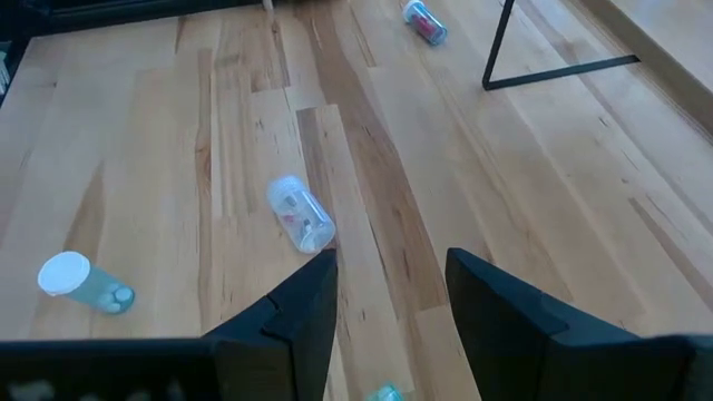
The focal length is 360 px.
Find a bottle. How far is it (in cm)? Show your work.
Position in the image: (305, 221)
Edges: (282, 225), (318, 201)
Size in the image = sqrt((318 - 282)^2 + (225 - 201)^2) = 43 px
Actual size: about 3.7 cm
Distance = focal length * actual size / size in the image = 360 * 3.7 / 43 = 31.0 cm
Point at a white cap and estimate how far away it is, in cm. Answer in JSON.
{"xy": [62, 274], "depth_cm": 22.2}
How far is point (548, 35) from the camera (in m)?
0.436
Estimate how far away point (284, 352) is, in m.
0.056
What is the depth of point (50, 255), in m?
0.295
